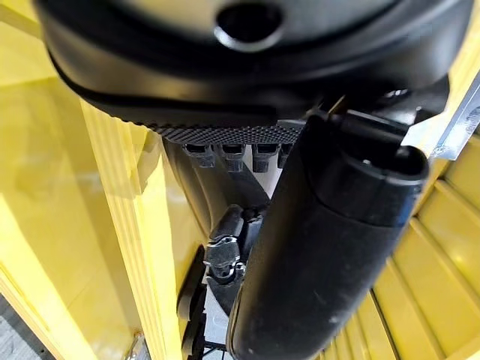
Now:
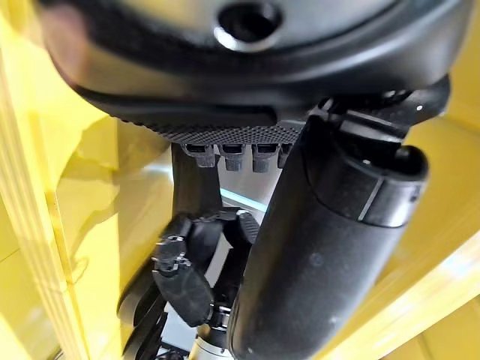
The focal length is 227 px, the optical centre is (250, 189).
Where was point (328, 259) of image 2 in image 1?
on the gripper
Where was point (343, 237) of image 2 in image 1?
on the gripper
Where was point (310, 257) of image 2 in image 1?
on the gripper
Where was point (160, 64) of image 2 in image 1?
on the gripper
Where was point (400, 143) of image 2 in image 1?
on the gripper
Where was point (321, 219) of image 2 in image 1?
on the gripper
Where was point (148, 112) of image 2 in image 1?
on the gripper
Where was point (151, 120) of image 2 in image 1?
on the gripper
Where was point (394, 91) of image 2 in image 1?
on the gripper
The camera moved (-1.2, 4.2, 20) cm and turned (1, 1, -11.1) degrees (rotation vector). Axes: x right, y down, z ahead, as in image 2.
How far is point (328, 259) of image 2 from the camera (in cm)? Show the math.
Match in image 1: it moves with the camera, so can't triangulate
Depth ≈ 6.9 cm
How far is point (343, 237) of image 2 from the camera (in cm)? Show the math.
Match in image 1: it moves with the camera, so can't triangulate
Depth ≈ 6.5 cm
